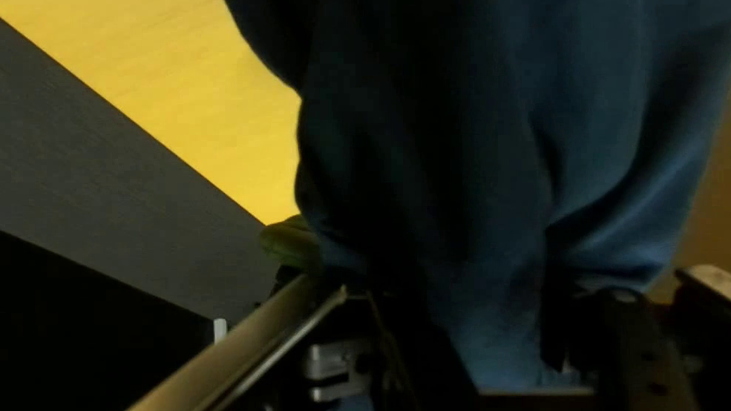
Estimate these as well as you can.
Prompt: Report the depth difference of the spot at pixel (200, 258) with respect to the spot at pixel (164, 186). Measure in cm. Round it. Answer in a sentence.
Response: Measured from the camera, the spot at pixel (200, 258) sits behind the spot at pixel (164, 186) by 49cm.

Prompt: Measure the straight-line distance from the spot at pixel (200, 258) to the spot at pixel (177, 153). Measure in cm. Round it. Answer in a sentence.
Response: Between the spot at pixel (200, 258) and the spot at pixel (177, 153), the distance is 193cm.

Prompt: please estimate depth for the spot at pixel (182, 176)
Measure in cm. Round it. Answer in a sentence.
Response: The estimated depth of the spot at pixel (182, 176) from the camera is 183cm.

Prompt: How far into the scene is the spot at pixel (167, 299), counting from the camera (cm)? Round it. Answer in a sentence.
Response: The camera is separated from the spot at pixel (167, 299) by 267cm.

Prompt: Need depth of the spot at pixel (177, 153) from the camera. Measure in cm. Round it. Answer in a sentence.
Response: Seen from the camera, the spot at pixel (177, 153) lies at a depth of 52cm.

